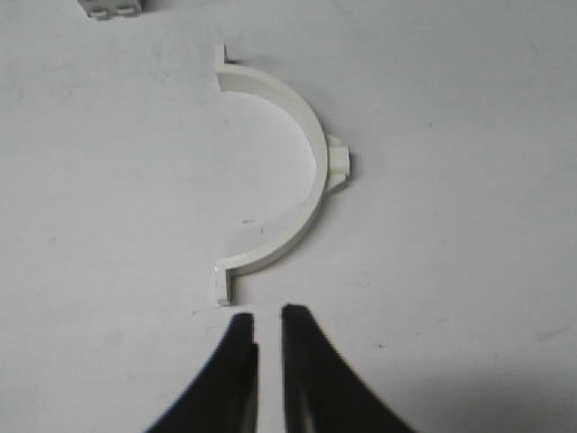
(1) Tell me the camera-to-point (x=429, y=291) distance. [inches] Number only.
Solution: 11.4
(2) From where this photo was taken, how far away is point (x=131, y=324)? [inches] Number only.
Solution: 11.4
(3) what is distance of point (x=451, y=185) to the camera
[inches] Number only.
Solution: 12.1
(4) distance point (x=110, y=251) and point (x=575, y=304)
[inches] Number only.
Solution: 9.5
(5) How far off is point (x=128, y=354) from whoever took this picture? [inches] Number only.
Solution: 11.2
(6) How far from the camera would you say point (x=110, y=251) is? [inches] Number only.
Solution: 11.9
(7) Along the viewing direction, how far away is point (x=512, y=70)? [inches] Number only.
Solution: 13.0
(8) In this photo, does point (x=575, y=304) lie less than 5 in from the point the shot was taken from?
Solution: No.
